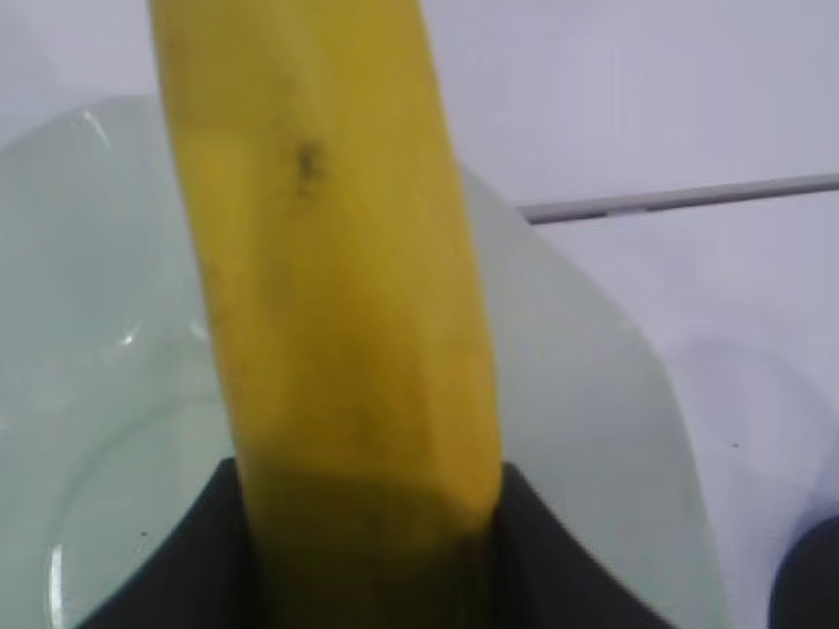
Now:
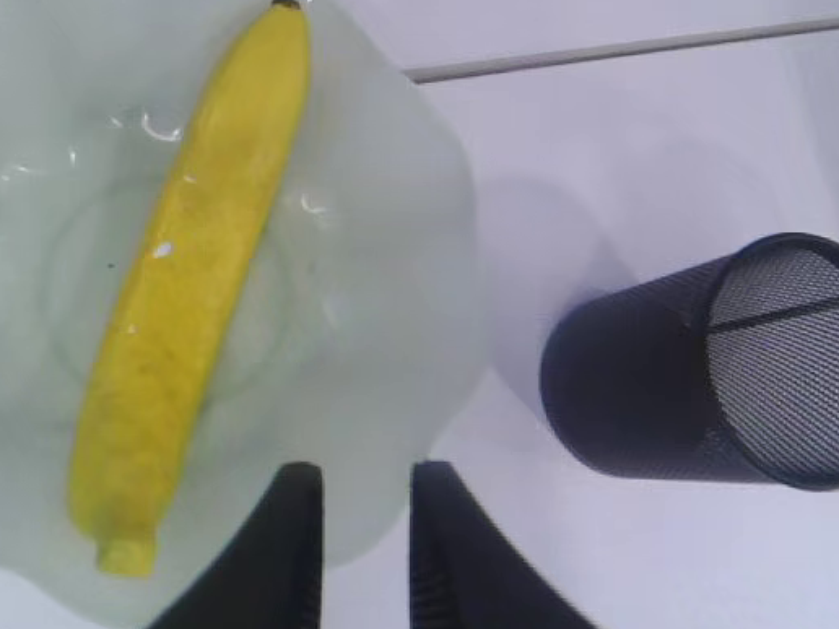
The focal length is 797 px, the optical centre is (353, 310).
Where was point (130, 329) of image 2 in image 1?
hidden
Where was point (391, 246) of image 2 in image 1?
[587, 445]
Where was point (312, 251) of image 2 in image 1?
hidden
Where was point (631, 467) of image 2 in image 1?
out of view
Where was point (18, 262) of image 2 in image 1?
[69, 446]
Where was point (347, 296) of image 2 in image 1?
hidden
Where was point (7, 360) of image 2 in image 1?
[40, 589]
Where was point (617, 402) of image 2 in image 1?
out of view
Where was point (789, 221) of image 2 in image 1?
out of view
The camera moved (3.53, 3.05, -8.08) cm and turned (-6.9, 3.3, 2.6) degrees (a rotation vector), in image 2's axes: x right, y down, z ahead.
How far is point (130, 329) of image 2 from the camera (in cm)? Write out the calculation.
Same point in image 1: hidden, so can't triangulate
Estimated depth: about 24.6 cm
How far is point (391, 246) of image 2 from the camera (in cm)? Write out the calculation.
Same point in image 1: (587, 445)
Lens distortion: small
With the camera's turn undone = (587, 445) rotated by (6.9, -3.3, -2.6) degrees = (539, 337)
Disparity in x = 539 - 391 = 148 px
Pixels from centre = 539 - 353 = 186 px
Depth = (focal length * move right - pixels from centre * move ahead) / disparity = (797 * 3.53 - 186 * (-8.08)) / 148 = (2813.41 - (-1502.88)) / 148 = 4316.29 / 148 = 29.2 cm
